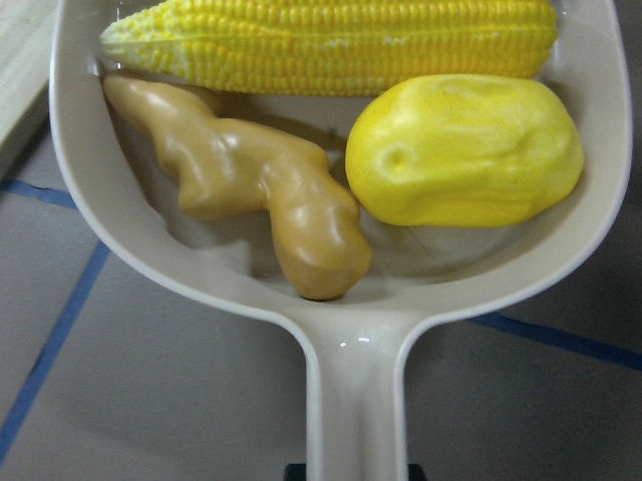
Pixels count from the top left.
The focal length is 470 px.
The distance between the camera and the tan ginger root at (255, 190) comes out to 185 mm.
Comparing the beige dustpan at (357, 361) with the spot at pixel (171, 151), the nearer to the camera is the beige dustpan at (357, 361).
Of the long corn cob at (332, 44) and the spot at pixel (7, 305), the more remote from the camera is the spot at pixel (7, 305).
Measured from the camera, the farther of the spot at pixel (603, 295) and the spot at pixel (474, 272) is the spot at pixel (603, 295).
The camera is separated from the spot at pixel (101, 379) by 250 mm.
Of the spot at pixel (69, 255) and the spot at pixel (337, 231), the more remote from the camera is the spot at pixel (69, 255).
